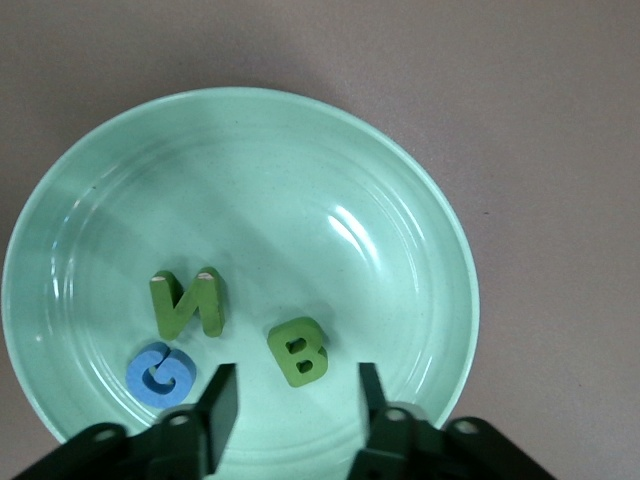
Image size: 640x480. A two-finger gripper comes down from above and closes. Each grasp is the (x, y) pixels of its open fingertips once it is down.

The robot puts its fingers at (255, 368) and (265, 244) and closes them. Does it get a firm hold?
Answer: No

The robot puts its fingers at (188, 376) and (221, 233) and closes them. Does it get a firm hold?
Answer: Yes

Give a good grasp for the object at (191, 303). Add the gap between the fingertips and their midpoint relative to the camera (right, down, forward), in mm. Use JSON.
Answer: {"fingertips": [[122, 313], [255, 286]], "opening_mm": 64, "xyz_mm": [-62, 27, 178]}

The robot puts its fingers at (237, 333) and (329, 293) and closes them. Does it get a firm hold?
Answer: No

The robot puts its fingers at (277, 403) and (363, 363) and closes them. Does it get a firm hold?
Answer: No

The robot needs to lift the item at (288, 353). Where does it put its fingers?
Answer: [[257, 368], [346, 328]]

